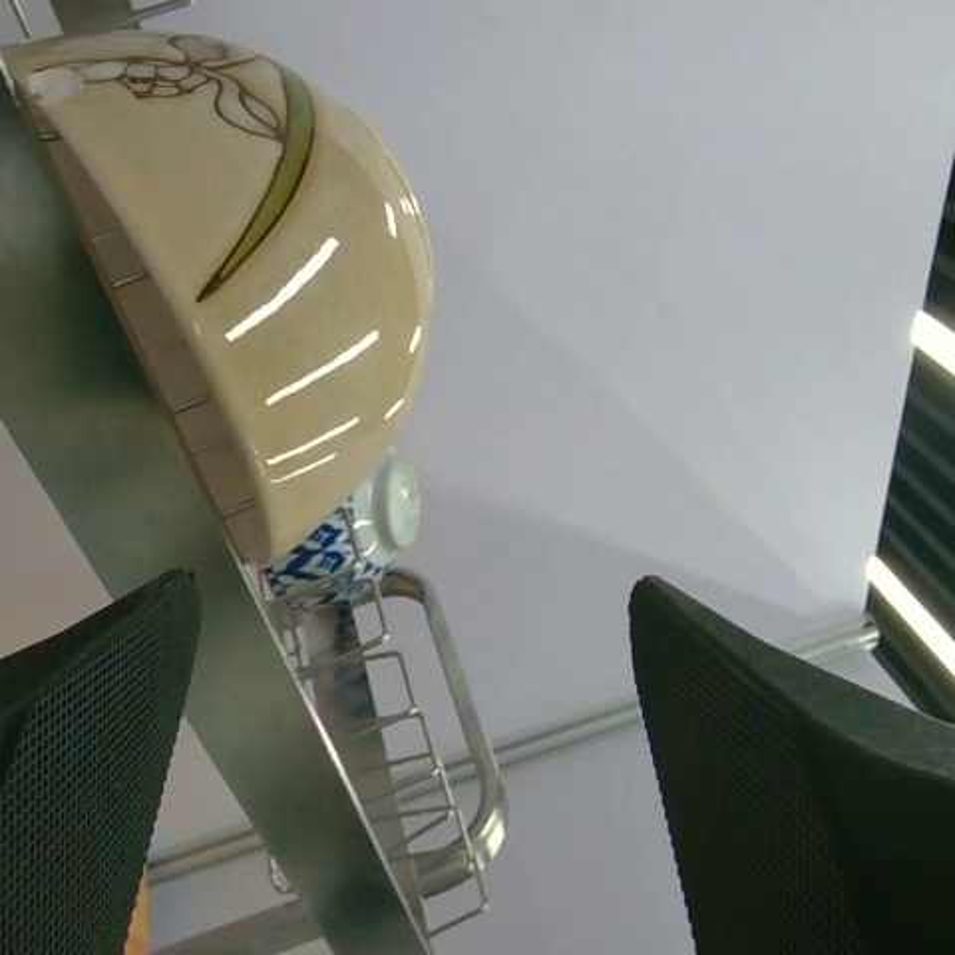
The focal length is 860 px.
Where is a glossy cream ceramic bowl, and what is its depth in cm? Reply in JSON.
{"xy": [237, 190], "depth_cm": 14.0}
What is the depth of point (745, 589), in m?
0.989
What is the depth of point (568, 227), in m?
0.651
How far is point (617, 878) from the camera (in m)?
0.944
